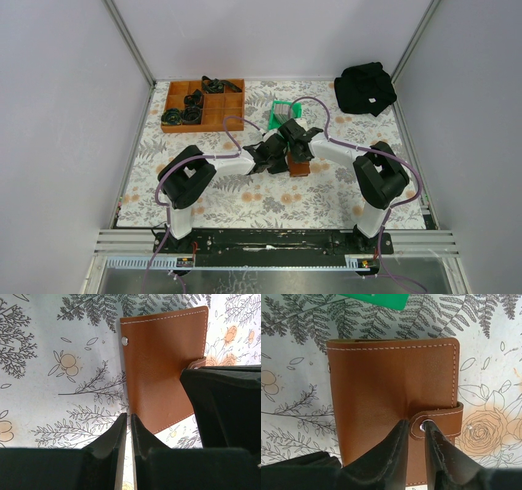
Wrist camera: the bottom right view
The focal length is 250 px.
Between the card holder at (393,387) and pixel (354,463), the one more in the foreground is pixel (354,463).
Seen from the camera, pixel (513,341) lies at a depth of 159 mm.
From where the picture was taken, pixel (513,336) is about 158 mm away.
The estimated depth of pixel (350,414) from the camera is 155 mm.
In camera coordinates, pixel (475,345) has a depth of 159 mm.
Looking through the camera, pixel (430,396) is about 153 mm away.
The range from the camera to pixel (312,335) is 154 mm.
